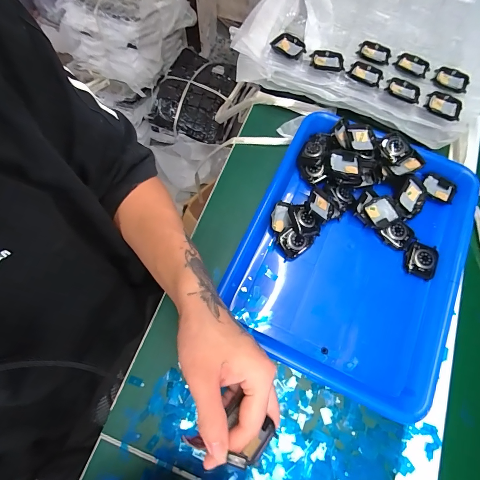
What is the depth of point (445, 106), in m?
0.400
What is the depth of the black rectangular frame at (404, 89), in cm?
41.1
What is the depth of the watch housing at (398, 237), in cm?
38.0
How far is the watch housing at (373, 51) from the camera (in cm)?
43.0
